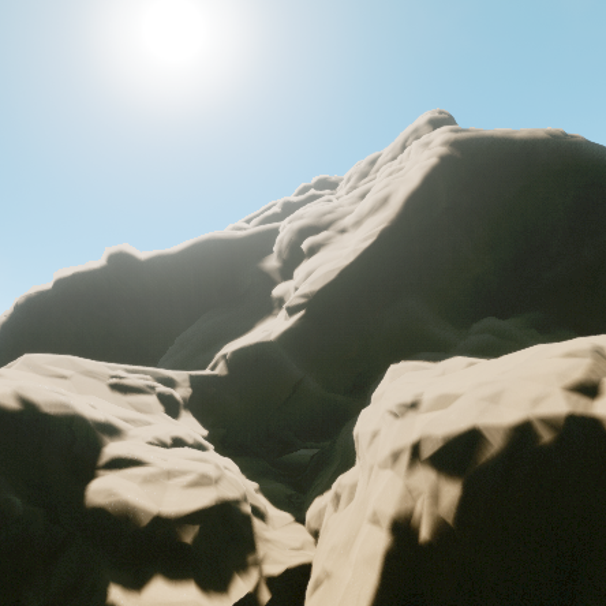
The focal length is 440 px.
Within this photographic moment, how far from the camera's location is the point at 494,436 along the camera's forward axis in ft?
27.2

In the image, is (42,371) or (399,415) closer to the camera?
(399,415)

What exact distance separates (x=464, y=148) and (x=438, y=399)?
19.3 metres

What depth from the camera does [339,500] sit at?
34.8 feet

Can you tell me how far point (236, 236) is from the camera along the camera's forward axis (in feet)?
109

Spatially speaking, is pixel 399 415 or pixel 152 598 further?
pixel 399 415

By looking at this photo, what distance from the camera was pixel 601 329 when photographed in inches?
679

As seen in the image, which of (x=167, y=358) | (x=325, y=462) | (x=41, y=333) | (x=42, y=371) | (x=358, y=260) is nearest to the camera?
(x=42, y=371)

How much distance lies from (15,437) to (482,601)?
817 cm

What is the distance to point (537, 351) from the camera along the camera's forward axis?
10557 millimetres

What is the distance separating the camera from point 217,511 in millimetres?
9043

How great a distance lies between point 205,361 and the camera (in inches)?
820

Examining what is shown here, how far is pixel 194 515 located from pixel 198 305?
2484cm

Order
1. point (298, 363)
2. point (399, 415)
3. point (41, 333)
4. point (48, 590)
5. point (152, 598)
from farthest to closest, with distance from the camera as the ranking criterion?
point (41, 333) > point (298, 363) > point (399, 415) > point (48, 590) > point (152, 598)

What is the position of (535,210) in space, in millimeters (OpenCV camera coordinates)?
(10906, -4258, 20873)

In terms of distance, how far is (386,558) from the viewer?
24.3ft

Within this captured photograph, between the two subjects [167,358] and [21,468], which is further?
[167,358]

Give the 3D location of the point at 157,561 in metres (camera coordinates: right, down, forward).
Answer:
(-2.54, 4.54, 7.34)

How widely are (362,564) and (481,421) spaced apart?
3.59 meters

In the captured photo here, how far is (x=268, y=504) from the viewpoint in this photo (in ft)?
40.3

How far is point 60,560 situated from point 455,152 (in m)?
24.9

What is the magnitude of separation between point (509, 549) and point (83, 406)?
8592mm

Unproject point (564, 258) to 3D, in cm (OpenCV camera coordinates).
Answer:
(1205, -199, 2040)
